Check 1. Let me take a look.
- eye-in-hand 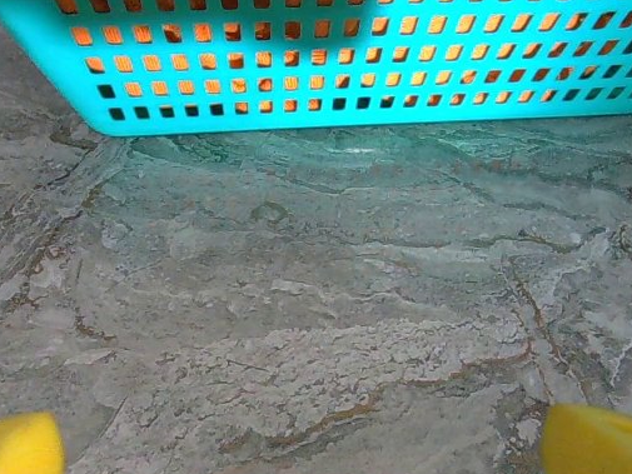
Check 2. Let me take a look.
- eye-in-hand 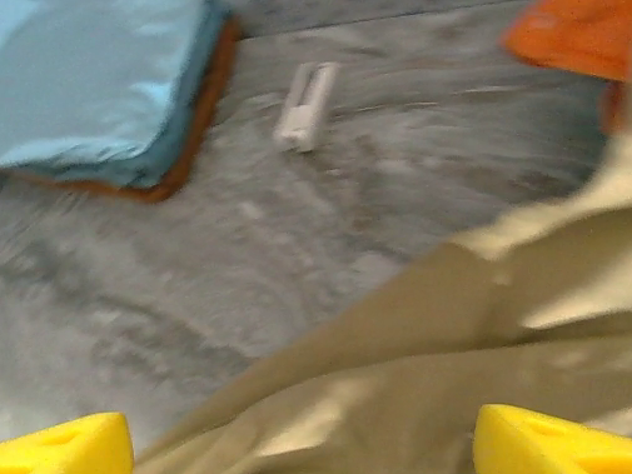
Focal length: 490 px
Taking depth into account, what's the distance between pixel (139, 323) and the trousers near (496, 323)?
0.343 m

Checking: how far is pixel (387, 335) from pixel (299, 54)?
0.365 m

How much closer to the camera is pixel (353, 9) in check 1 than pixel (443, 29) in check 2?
0.358 m

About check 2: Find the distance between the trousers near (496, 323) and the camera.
0.356 m

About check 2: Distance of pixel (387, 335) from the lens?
0.397 m

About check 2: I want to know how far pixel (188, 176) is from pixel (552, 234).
0.390 m

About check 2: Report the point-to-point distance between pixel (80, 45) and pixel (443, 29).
0.430 m

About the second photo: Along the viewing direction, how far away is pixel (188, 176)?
0.564 m

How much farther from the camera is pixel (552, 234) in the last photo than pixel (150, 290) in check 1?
0.159 m

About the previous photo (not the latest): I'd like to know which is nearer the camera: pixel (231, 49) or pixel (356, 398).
pixel (356, 398)

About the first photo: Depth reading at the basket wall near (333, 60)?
0.190 m

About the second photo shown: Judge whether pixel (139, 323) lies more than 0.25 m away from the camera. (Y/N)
Y

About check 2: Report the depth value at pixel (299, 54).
0.591 m

